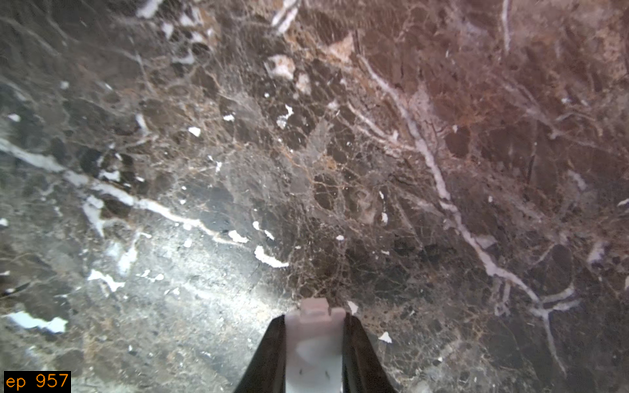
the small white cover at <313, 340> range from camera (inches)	3.5
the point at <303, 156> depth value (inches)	5.0
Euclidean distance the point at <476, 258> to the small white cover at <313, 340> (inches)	4.5
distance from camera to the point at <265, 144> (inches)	5.0
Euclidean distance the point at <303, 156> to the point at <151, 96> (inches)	3.5
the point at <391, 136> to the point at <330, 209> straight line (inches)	2.2
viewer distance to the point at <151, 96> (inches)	4.8
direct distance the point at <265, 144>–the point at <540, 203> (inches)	6.8
